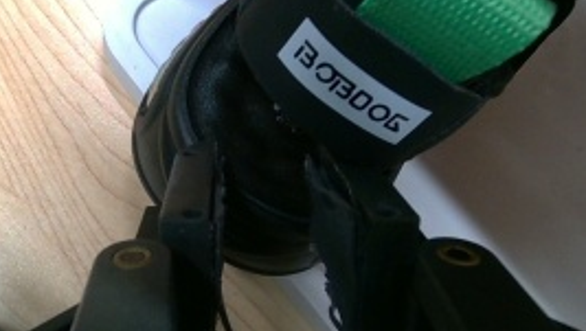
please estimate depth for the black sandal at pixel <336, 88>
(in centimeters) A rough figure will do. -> 8 centimeters.
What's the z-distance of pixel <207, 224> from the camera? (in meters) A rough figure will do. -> 0.07 meters.
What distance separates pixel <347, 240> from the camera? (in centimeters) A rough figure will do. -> 8 centimeters.
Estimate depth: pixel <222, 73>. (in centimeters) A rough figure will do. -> 10 centimeters.
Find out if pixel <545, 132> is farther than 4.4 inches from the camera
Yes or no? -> Yes.
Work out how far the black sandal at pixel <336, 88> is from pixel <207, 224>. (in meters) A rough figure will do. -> 0.03 meters.
